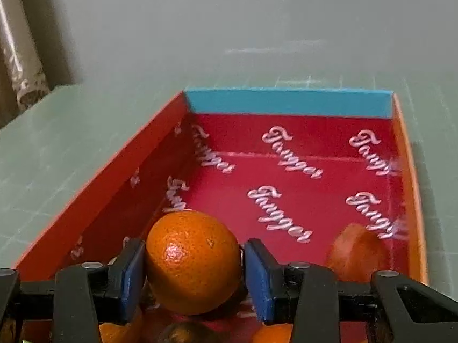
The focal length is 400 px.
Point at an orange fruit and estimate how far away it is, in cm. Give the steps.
Position in the image: (191, 251)
Edge pixels: (191, 211), (196, 314)
Size in the image = √((196 − 191)² + (314 − 211)²) = 103 px
Real size ≈ 3.6 cm
Distance = focal length × real size / size in the image = 400 × 3.6 / 103 = 14.0 cm
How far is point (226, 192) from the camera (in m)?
0.282
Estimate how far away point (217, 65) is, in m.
0.556
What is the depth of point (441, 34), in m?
0.415
